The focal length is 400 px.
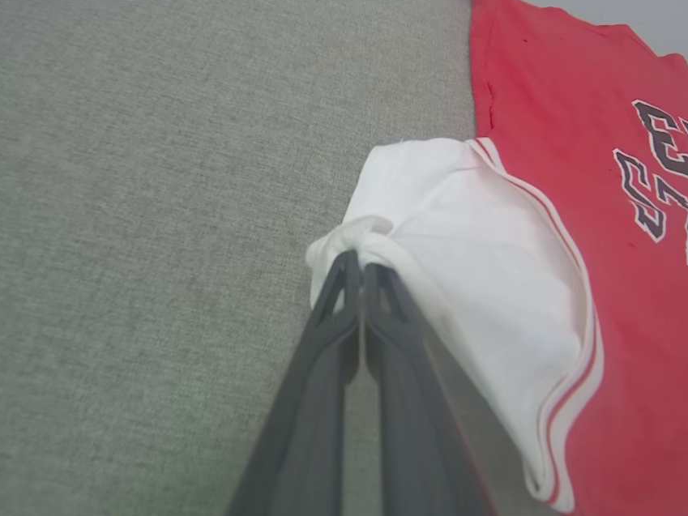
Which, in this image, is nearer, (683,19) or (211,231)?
(211,231)

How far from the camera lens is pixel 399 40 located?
0.26 meters

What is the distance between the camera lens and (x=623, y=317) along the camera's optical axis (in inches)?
7.15

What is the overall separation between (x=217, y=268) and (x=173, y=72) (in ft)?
0.36

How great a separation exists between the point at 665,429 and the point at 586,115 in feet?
0.67

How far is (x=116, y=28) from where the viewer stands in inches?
7.99

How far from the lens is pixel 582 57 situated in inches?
11.97

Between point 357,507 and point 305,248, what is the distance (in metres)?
0.10

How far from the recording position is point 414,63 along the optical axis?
24.2 centimetres

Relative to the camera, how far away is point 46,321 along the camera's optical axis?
5.51 inches

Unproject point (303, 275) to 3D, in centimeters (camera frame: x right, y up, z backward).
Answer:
(-1.6, -0.7, -16.2)

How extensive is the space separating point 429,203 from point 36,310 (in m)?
0.15

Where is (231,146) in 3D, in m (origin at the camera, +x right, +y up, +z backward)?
(-0.051, 0.051, -0.181)

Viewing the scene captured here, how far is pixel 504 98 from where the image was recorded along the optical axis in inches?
9.56

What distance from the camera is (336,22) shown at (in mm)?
249

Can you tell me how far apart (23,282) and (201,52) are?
13.8cm

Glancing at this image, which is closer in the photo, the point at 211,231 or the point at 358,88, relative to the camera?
the point at 211,231

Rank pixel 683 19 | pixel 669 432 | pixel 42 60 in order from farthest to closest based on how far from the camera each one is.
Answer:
pixel 683 19 → pixel 42 60 → pixel 669 432

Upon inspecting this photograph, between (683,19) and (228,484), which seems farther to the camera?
(683,19)

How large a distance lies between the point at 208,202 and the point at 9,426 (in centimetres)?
9.8

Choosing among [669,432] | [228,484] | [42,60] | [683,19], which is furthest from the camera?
[683,19]

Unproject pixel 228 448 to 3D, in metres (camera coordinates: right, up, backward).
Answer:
(-0.038, -0.063, -0.137)

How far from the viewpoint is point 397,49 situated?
247mm
